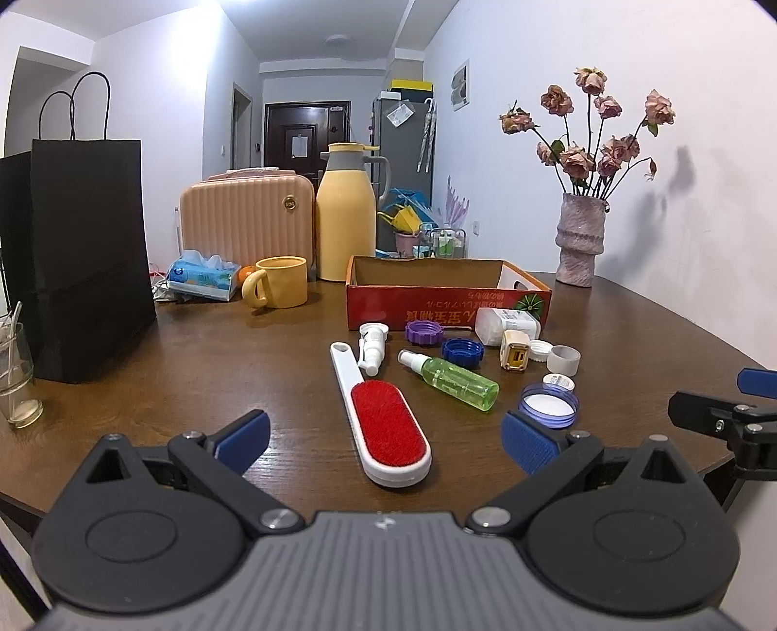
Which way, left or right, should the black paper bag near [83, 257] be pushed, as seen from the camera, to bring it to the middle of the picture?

right

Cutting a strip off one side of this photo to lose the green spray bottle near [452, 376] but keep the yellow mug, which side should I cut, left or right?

right

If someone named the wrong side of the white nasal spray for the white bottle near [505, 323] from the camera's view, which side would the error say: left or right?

left

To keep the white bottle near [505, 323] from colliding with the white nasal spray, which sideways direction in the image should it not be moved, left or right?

left

